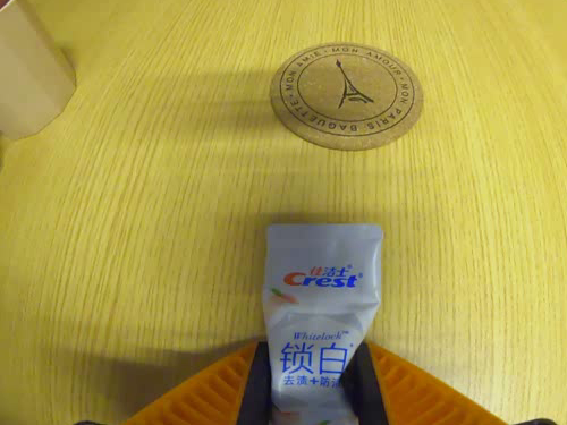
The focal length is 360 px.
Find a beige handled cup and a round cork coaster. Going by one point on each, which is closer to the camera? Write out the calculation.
Beige handled cup: at (18, 58), depth ≈ 15.8 cm
Round cork coaster: at (346, 95), depth ≈ 21.7 cm
Depths: 15.8 < 21.7
Answer: beige handled cup
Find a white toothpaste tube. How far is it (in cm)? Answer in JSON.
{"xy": [321, 273], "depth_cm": 13.2}
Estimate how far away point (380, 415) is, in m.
0.09
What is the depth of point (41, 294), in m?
0.16
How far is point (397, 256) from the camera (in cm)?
17.0
